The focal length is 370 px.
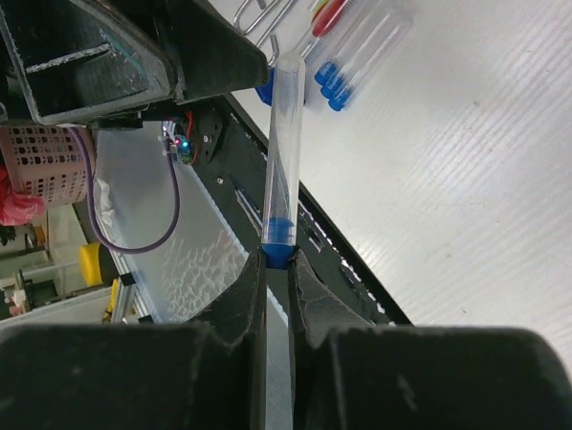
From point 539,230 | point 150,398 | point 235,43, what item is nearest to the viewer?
point 150,398

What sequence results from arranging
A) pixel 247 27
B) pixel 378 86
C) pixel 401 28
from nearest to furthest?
pixel 401 28 < pixel 378 86 < pixel 247 27

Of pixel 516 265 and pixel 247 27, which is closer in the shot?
pixel 516 265

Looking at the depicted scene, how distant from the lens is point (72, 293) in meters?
4.13

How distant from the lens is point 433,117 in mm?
254

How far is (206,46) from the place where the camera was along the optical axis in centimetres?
18.4

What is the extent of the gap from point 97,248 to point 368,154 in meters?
3.37

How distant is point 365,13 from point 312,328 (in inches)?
10.73

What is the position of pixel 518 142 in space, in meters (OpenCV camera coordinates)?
(0.137, -0.043, 0.218)

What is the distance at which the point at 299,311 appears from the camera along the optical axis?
8.5 centimetres

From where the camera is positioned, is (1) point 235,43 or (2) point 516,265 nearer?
(1) point 235,43

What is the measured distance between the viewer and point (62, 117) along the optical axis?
16.7 cm

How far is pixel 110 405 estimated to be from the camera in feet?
0.10

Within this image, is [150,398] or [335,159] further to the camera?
[335,159]

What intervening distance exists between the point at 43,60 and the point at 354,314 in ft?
0.58

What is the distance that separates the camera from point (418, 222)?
10.90 inches

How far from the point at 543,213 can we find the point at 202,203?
0.39 m

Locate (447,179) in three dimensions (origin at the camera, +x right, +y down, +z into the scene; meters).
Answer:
(0.110, -0.024, 0.255)

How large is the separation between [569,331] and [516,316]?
2.8 centimetres

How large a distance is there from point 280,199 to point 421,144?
16.7cm

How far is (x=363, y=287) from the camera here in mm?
325

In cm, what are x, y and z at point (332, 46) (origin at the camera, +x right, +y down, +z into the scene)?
(3.8, -13.7, 30.3)

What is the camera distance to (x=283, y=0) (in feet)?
1.11
